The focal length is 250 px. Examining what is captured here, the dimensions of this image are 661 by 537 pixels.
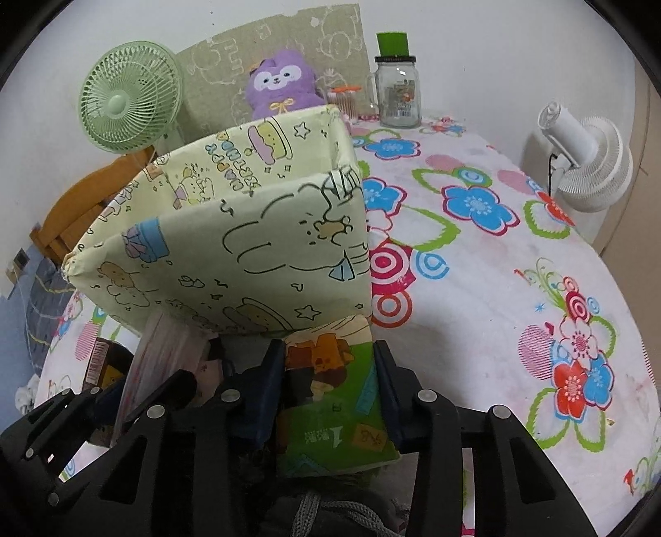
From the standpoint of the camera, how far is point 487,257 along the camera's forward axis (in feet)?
0.551

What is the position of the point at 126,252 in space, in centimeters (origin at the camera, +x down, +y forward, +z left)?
(-1.5, 9.3, 9.7)

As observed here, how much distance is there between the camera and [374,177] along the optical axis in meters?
0.267

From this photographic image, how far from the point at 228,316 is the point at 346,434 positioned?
9.2cm

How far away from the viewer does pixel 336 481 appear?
0.319ft

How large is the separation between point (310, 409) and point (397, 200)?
7.96 inches

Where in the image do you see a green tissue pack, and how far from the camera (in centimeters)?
[334, 396], 9.6 centimeters

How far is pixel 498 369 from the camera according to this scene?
0.381 ft

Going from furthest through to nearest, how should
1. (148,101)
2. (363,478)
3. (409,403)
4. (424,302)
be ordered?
(148,101) → (424,302) → (363,478) → (409,403)

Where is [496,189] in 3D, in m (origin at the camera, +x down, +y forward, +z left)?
(-0.104, 0.223, -0.186)

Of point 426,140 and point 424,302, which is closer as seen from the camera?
point 424,302

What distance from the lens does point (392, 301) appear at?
6.31 inches

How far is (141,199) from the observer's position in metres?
0.180

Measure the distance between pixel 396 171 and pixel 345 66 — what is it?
35.0cm

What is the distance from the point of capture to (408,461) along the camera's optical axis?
9.8cm

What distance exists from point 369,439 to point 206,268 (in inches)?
3.91

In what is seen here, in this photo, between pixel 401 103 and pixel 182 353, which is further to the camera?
pixel 401 103

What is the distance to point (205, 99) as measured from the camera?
0.420 m
